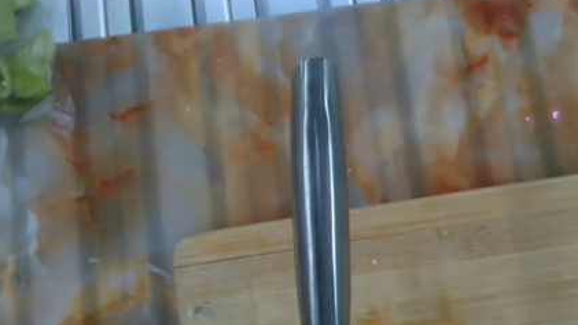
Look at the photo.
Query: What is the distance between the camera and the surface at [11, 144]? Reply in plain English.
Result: The surface at [11, 144] sits about 402 mm away.
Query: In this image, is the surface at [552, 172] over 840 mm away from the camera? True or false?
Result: False.
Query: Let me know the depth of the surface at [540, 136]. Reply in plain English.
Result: The camera is 368 mm from the surface at [540, 136].
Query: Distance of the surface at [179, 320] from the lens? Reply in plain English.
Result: It's about 366 mm away.
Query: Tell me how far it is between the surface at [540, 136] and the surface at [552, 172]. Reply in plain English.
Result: My estimate is 23 mm.
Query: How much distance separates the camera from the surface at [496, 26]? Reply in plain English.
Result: Roughly 387 mm.
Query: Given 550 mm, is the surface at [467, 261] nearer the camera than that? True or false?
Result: True.
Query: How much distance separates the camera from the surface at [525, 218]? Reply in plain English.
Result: About 341 mm.
